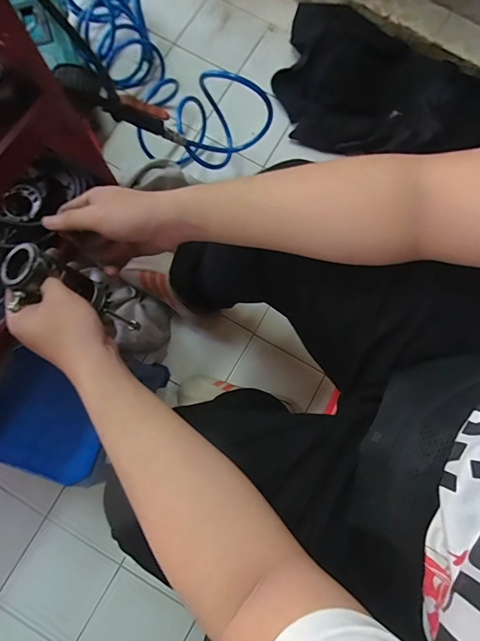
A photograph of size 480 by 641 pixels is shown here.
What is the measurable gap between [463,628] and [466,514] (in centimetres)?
6.8

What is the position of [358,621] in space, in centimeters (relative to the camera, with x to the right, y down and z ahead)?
(7.5, 19.0, 24.6)

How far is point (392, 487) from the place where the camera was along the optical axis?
314 millimetres

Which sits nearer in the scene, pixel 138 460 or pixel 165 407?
pixel 138 460

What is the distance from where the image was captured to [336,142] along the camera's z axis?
107.7 centimetres

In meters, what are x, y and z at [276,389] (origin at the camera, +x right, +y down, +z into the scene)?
(0.090, 0.168, 0.949)

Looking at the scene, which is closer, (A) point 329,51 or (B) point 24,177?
(B) point 24,177

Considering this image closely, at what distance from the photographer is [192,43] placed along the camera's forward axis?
1.219 m

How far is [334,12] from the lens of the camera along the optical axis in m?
1.148

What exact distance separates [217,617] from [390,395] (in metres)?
0.242

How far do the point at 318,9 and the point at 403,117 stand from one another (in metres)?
0.448

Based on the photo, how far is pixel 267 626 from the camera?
0.871ft

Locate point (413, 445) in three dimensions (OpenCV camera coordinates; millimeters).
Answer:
(137, 99, 308)

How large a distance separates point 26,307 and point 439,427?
38.9cm

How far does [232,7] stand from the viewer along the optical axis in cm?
117.3

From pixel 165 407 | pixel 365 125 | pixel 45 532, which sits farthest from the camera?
pixel 365 125

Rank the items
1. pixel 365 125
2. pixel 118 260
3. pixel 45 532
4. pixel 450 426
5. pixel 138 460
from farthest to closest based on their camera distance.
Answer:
pixel 365 125 → pixel 45 532 → pixel 118 260 → pixel 138 460 → pixel 450 426

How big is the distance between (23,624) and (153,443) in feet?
2.881

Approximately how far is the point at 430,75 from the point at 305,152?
411 millimetres

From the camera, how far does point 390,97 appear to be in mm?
1060

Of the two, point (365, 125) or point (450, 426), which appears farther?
point (365, 125)

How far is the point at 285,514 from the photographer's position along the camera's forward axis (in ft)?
1.358

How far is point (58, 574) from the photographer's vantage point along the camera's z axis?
2.902 ft
